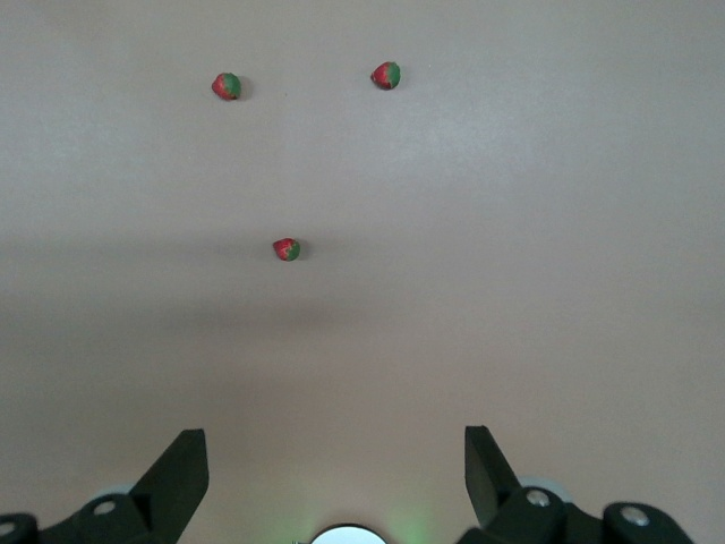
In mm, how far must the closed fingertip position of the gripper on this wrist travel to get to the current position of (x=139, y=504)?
70

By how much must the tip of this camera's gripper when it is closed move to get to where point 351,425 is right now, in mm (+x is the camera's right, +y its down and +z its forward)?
(-11, 178, 522)

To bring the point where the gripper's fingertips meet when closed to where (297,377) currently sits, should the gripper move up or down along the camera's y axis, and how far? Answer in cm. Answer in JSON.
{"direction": "down", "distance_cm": 9.9}

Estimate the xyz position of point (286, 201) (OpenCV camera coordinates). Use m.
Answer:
(-0.111, -0.102, 0.615)

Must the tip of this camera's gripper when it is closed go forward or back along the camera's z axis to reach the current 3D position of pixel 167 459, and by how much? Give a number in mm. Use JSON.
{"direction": "back", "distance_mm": 37}

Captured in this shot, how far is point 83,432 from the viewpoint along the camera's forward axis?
69.5cm

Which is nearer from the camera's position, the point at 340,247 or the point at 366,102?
the point at 366,102

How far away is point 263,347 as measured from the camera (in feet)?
2.165

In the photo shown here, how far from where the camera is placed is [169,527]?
0.122 metres

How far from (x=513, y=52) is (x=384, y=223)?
0.279 m

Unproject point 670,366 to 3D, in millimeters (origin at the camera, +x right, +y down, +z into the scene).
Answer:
(459, 140, 654)

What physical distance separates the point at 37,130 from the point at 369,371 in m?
0.577

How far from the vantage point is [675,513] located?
0.711 metres

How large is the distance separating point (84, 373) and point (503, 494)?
73.3cm

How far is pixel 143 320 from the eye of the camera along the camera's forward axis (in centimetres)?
65.3

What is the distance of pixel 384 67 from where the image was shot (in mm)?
550

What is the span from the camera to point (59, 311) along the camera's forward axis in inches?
25.56

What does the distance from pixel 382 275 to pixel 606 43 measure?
1.383ft

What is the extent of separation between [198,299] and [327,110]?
329 mm

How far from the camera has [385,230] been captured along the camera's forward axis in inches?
24.46

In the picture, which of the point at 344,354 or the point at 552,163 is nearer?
the point at 552,163

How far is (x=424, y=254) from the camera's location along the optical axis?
24.66 inches

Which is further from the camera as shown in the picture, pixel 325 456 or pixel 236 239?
pixel 325 456

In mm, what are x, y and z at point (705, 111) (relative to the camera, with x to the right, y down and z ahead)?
(448, -214, 573)

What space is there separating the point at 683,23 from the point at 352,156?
452 millimetres
